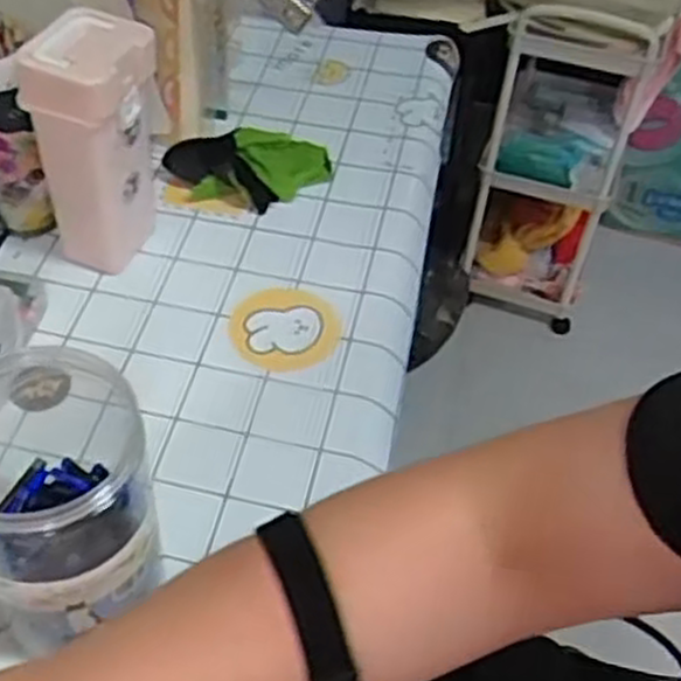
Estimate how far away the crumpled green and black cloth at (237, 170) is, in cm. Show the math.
Endpoints: (165, 152), (330, 181)
True size ≈ 13.8 cm
Size in pixels = √((330 − 165)² + (181 − 152)²) = 168 px
Focal length ≈ 920 px
Distance from the camera = focal length × true size / size in pixels = 920 × 13.8 / 168 = 75.6 cm
